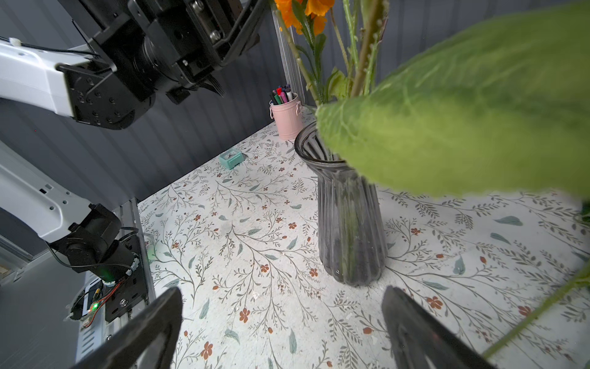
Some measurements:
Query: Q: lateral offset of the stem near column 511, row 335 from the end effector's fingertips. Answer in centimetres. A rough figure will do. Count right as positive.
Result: 25
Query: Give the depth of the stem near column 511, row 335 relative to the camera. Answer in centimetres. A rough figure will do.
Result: 23
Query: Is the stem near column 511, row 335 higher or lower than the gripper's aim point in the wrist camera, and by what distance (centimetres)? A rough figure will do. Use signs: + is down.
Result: 15
